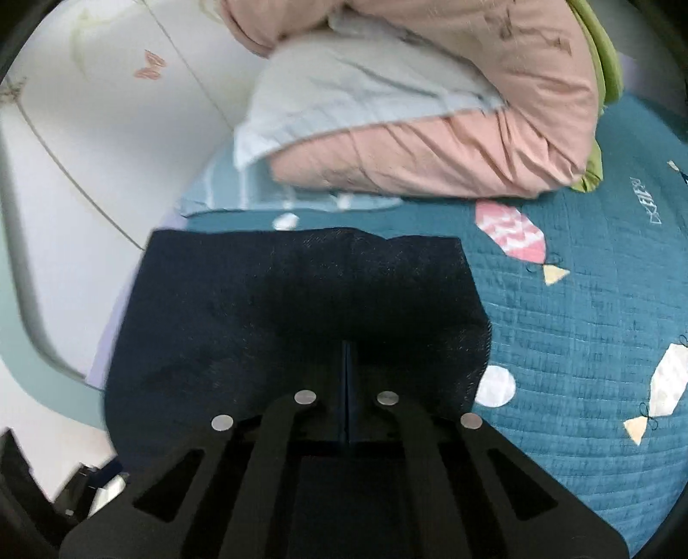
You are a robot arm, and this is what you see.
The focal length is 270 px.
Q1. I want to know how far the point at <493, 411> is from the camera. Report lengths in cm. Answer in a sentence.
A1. Looking through the camera, the point at <493, 411> is about 17 centimetres away.

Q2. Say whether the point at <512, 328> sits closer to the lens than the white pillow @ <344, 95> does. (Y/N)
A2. Y

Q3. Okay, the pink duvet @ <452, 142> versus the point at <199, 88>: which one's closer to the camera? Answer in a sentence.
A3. Of the pink duvet @ <452, 142> and the point at <199, 88>, the camera is closer to the pink duvet @ <452, 142>.

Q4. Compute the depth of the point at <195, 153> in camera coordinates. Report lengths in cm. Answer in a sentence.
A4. Along the camera's viewing axis, the point at <195, 153> is 51 centimetres out.

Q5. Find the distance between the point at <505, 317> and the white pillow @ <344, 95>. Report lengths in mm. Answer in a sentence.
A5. The real-world distance between the point at <505, 317> and the white pillow @ <344, 95> is approximately 292 millimetres.

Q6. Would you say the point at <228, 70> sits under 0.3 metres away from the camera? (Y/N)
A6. N

